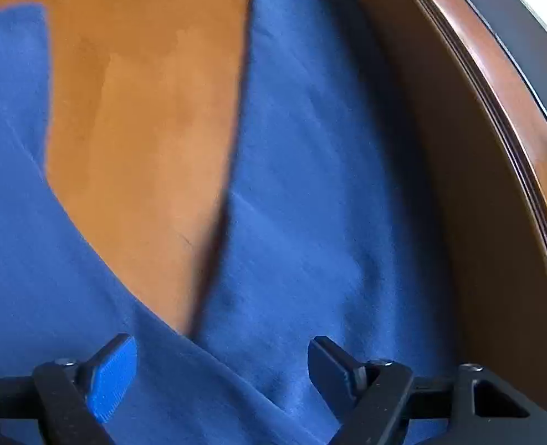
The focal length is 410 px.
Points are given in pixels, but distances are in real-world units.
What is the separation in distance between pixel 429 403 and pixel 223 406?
101 mm

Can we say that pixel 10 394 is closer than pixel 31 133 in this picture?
Yes

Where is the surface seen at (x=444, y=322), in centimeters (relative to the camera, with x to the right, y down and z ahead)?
(10.8, 6.0, 23.6)

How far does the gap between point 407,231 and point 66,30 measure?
28.4 centimetres

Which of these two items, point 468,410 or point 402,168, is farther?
point 402,168

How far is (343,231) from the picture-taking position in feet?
0.79

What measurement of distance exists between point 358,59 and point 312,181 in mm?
163

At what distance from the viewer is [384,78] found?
33.2 centimetres

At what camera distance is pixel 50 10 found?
267mm

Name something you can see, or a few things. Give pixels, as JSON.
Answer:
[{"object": "navy trousers", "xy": [7, 221]}]

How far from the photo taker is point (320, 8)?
1.259 ft

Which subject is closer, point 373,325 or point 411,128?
point 373,325

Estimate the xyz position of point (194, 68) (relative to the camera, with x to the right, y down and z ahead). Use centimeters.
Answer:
(-5.4, -11.1, 27.6)

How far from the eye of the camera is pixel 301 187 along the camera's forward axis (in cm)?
24.8

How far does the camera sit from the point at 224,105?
10.45 inches

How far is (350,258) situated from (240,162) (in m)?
0.09

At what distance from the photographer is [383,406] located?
75 millimetres

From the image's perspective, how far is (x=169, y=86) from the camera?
25.9 centimetres
